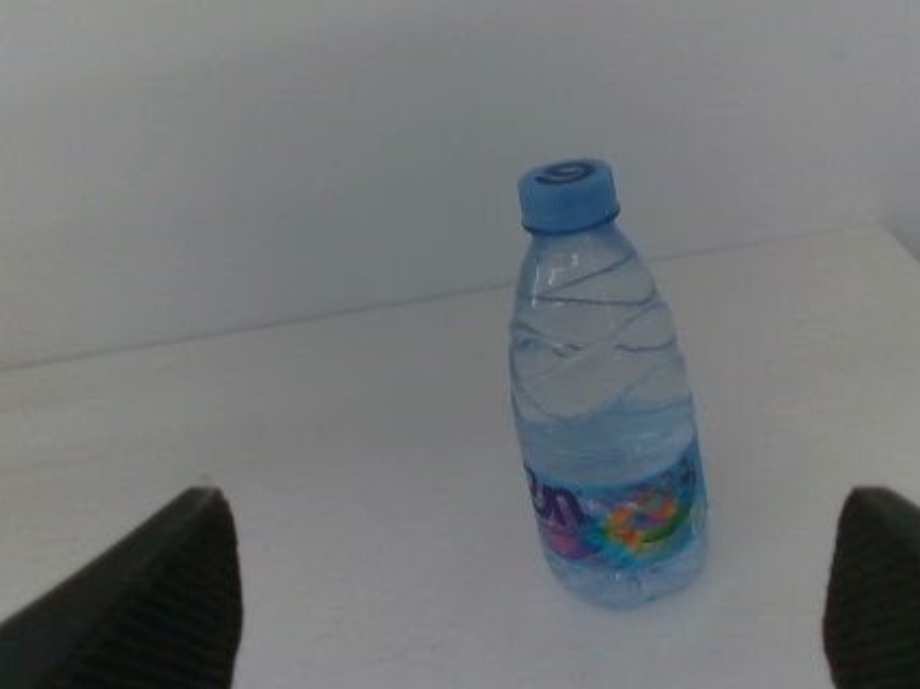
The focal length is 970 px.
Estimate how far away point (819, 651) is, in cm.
33.6
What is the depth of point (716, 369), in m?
0.511
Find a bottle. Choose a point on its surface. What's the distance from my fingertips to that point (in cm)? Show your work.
Where the fingertips would meet: pixel (537, 559), depth ≈ 11.9 cm
Bottle: pixel (600, 377), depth ≈ 33.0 cm
Forward = object depth - fingertip depth = 33.0 - 11.9 = 21.1 cm
Right of the fingertips ≈ 3.3 cm
Down from the fingertips ≈ -0.5 cm
Total distance = sqrt(forward^2 + right^2 + down^2) = sqrt(21.1^2 + 3.3^2 + (-0.5)^2) = 21.4 cm
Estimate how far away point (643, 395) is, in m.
0.334
